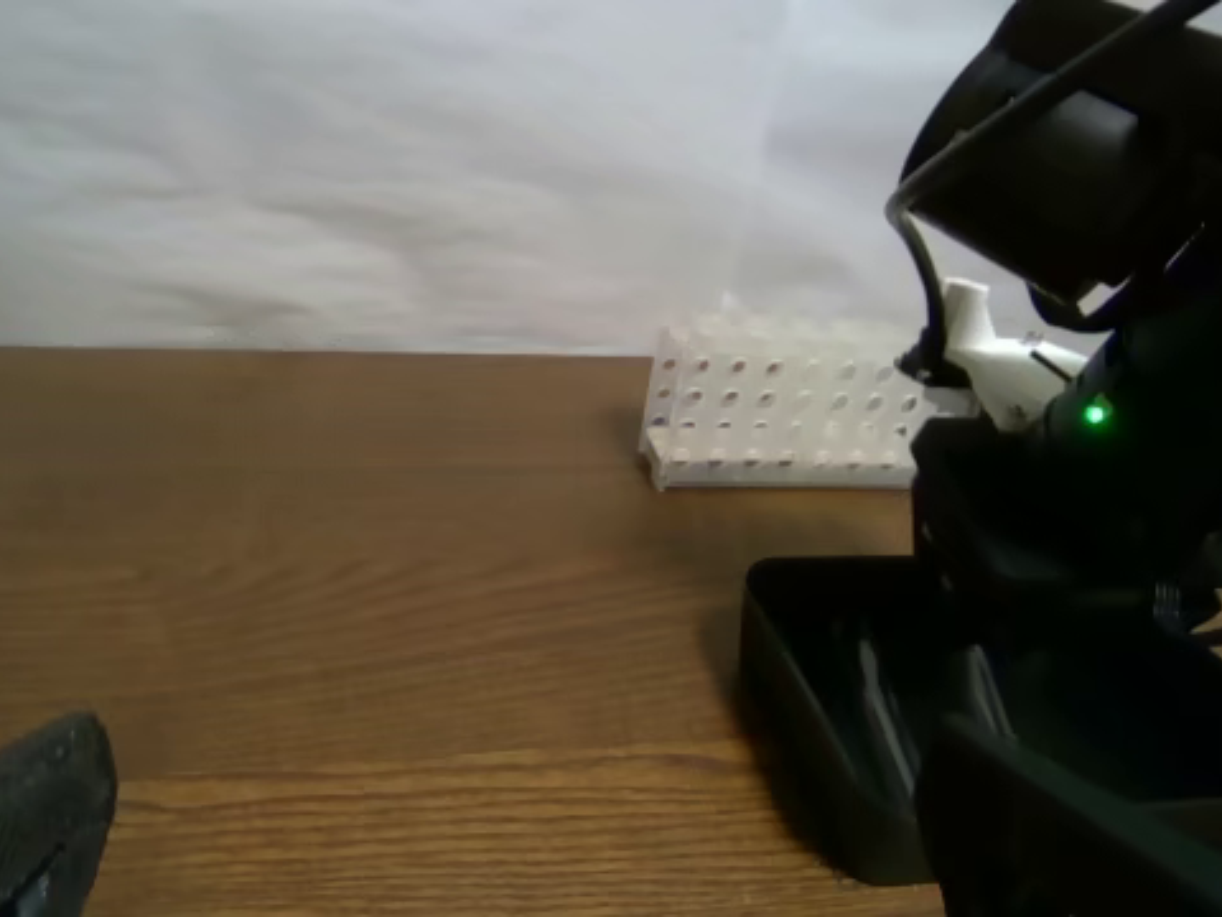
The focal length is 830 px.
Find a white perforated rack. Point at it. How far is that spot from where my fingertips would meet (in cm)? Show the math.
Where the fingertips would meet: at (512, 765), depth ≈ 9.7 cm
White perforated rack: at (785, 408), depth ≈ 48.4 cm
Forward = object depth − fingertip depth = 48.4 − 9.7 = 38.7 cm
Right of the fingertips ≈ 16.1 cm
Down from the fingertips ≈ -6.7 cm
Straight-line distance = √(forward² + right² + down²) = √(38.7² + 16.1² + (-6.7)²) = 42.4 cm
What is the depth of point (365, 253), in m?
0.60
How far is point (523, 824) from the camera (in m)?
0.29
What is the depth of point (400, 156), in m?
0.56
